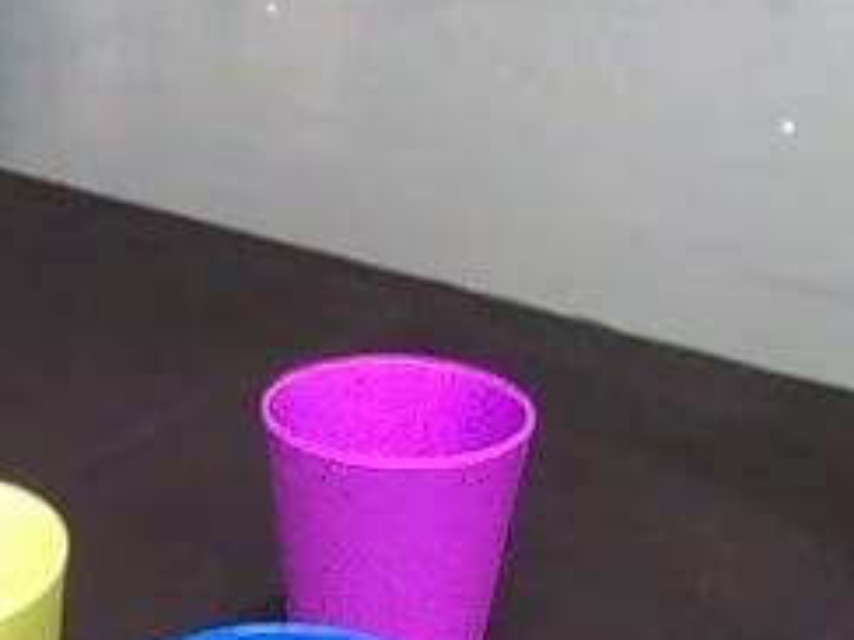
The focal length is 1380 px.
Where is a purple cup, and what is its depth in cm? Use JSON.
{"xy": [369, 540], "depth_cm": 30.7}
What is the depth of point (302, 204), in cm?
104.8
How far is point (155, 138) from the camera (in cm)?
113.8
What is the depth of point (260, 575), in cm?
41.5
